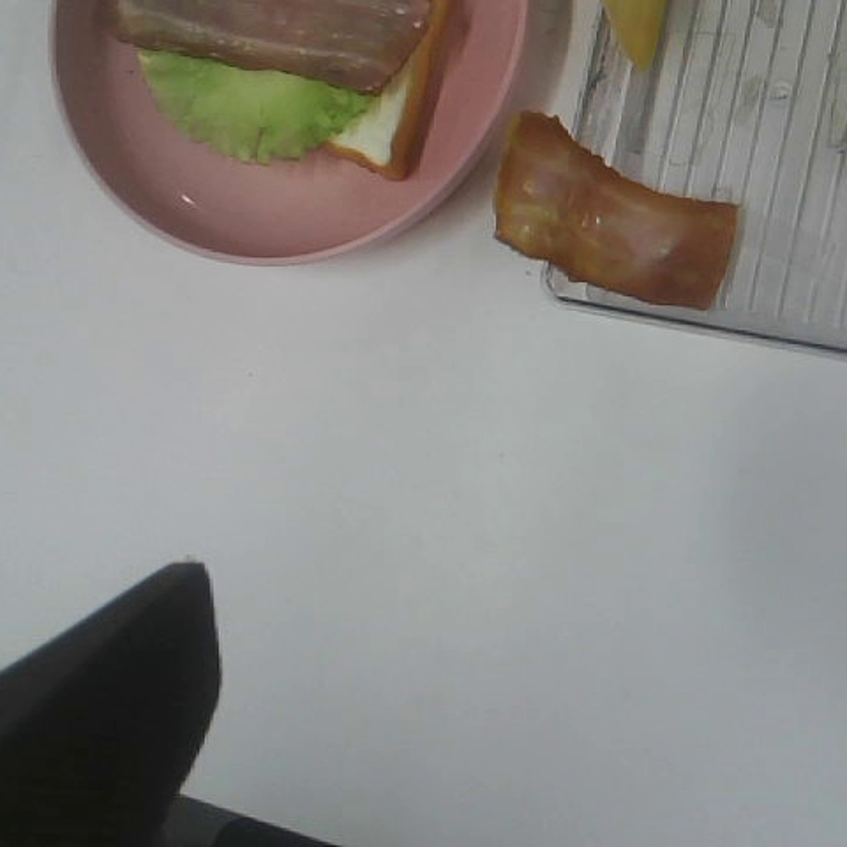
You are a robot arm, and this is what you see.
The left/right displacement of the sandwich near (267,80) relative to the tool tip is 104 millimeters left.
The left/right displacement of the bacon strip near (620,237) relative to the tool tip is 36 millimeters right.
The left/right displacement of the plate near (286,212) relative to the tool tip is 101 millimeters left.
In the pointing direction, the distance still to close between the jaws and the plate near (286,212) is 277 millimeters.
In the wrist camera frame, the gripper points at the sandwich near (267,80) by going up.
